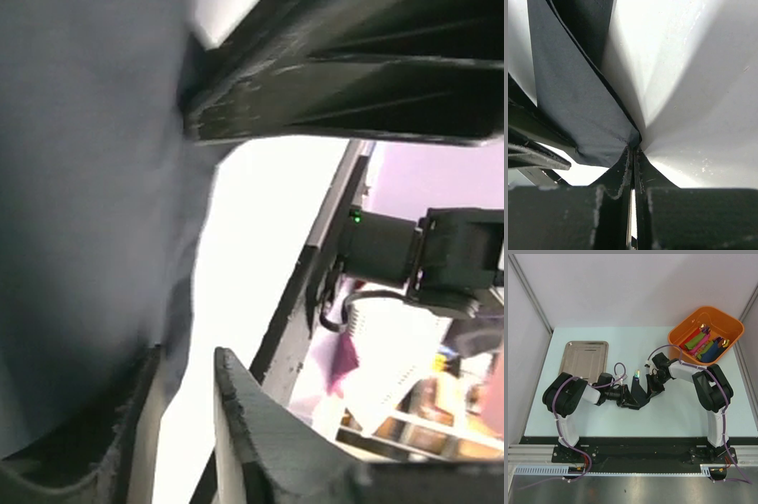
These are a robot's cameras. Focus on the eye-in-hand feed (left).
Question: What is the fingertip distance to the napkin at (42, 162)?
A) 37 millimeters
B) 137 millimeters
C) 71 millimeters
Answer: C

